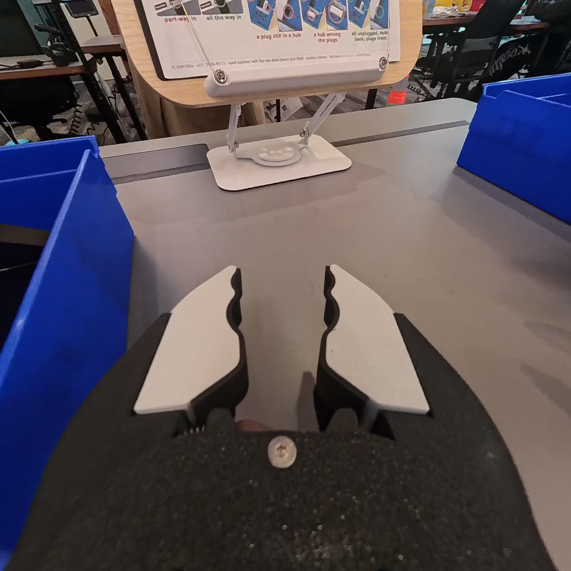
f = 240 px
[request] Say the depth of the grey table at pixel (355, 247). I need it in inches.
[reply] around 10.7 inches
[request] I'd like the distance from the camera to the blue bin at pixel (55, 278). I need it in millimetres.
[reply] around 120 millimetres
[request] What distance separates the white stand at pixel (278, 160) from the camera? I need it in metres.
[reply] around 0.396 metres
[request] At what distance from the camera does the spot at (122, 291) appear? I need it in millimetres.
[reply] around 210 millimetres
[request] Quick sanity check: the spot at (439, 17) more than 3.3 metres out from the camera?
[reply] no
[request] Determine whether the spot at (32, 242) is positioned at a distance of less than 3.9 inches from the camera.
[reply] no
